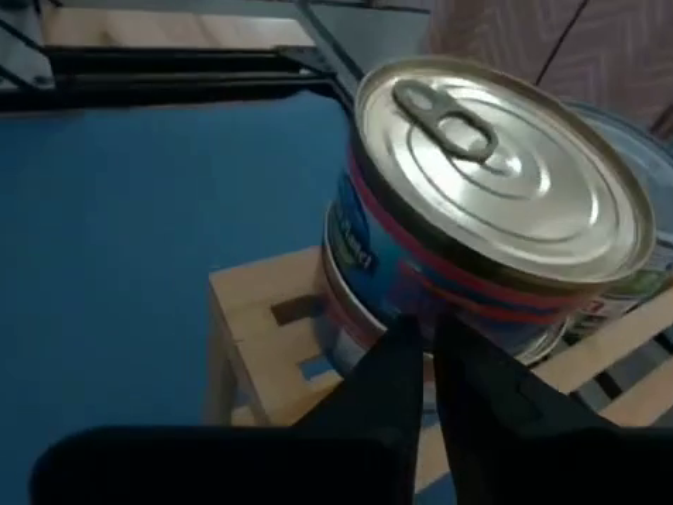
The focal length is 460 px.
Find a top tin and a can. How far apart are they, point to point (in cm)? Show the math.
Top tin: at (508, 178), depth ≈ 12.0 cm
Can: at (493, 216), depth ≈ 10.8 cm
Gap in the image plane ≈ 1.3 cm
Depth gap = 12.0 - 10.8 = 1.2 cm
Distance = √(gap in the image plane² + depth gap²) = √(1.3² + 1.2²) = 1.8 cm
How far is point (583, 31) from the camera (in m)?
1.39
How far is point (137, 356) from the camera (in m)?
0.31
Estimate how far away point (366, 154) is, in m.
0.11
